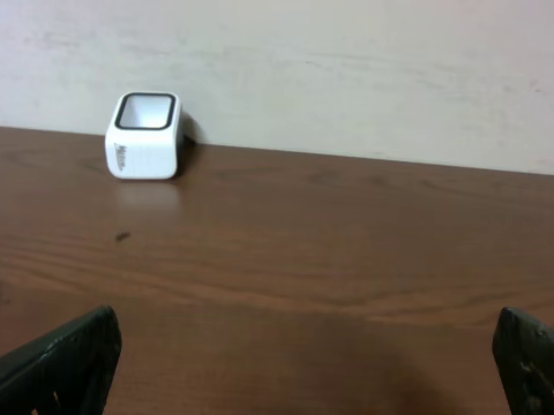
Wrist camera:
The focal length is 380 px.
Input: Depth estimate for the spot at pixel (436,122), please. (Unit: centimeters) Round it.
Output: 56 cm
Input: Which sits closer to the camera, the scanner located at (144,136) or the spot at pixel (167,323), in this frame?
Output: The spot at pixel (167,323)
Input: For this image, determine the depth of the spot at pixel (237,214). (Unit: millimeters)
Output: 450 mm
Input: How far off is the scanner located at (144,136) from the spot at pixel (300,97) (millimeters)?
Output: 233 mm
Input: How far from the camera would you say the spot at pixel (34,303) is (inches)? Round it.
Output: 13 in
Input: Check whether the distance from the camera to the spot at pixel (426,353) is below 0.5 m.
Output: Yep
